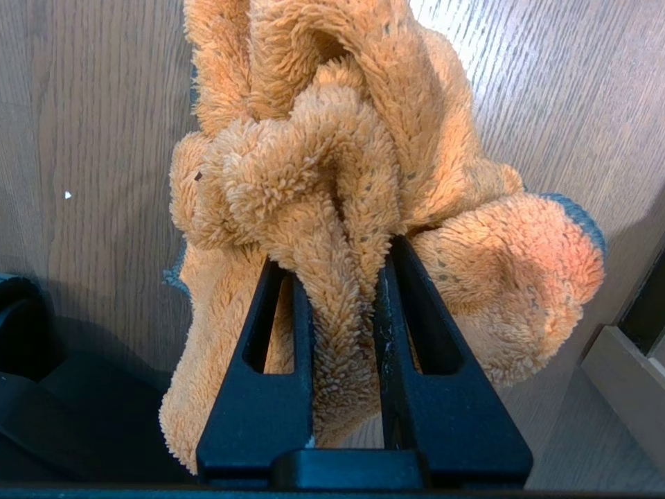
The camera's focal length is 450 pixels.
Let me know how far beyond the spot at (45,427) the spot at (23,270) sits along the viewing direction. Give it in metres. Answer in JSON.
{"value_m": 0.115}
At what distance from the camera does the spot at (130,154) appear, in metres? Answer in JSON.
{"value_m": 0.376}
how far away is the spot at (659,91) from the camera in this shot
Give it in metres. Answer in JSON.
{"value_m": 0.351}
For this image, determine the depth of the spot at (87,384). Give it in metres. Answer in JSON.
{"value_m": 0.412}
